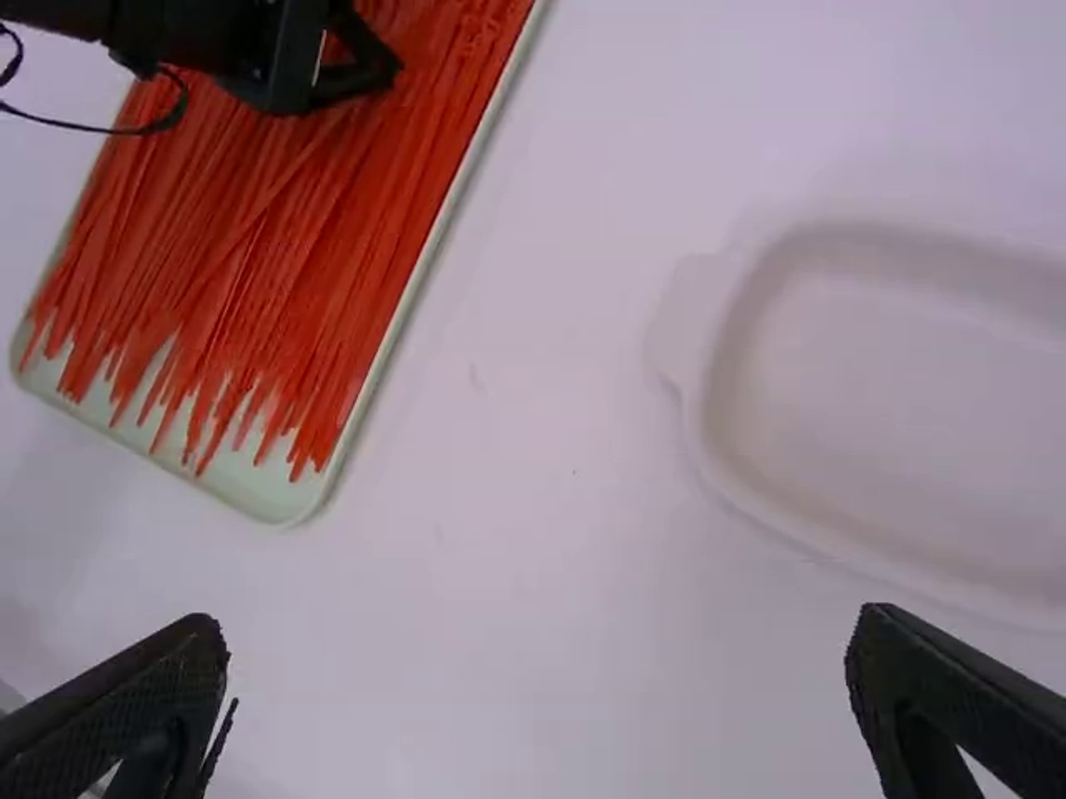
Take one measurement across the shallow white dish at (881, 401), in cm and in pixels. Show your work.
Real size ≈ 14.7 cm
Opposite edges: (854, 220), (854, 566)
Size in the image = 566 - 220 = 346 px
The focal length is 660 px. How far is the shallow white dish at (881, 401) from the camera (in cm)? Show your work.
Depth = focal length × real size / size in the image = 660 × 14.7 / 346 = 28.0 cm
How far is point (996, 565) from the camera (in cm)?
27.4
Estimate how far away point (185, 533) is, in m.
0.384
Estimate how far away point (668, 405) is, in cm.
32.3
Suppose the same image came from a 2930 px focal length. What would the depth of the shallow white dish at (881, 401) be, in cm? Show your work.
Depth = focal length × real size / size in the image = 2930 × 14.7 / 346 = 124.5 cm
